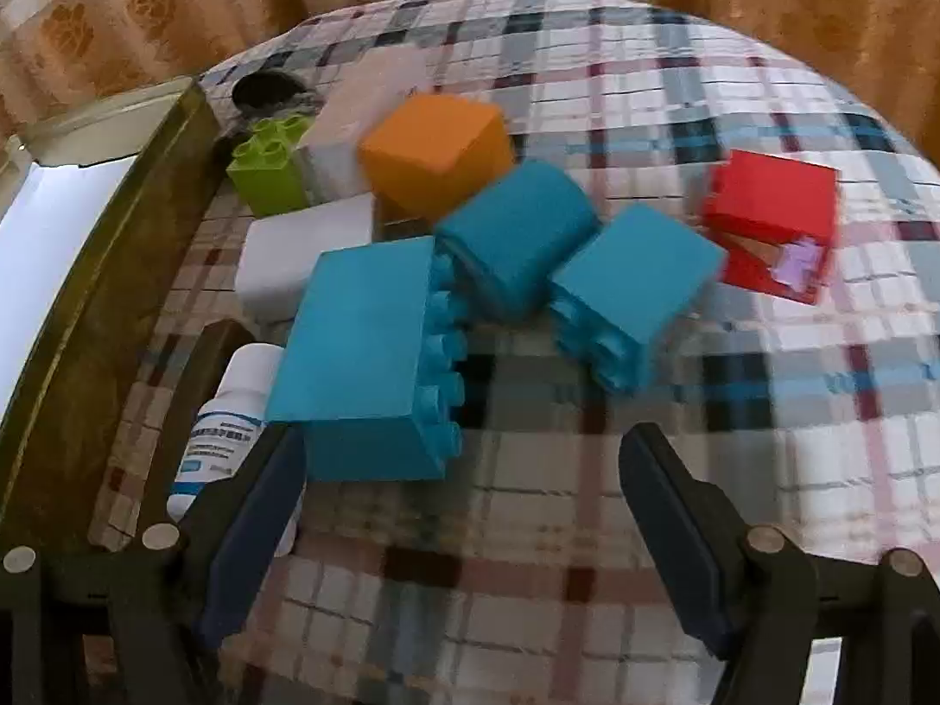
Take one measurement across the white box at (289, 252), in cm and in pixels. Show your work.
Physical size: about 5.3 cm
Edge pixels: (240, 300), (346, 199)
Apparent size = sqrt((346 - 240)^2 + (300 - 199)^2) = 146 px
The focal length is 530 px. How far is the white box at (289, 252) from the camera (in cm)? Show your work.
Depth = focal length * physical size / apparent size = 530 * 5.3 / 146 = 19.2 cm
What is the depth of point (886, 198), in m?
0.148
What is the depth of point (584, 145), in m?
0.209
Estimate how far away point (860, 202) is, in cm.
15.1
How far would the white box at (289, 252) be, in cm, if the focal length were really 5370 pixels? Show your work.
Depth = focal length * physical size / apparent size = 5370 * 5.3 / 146 = 194.9 cm
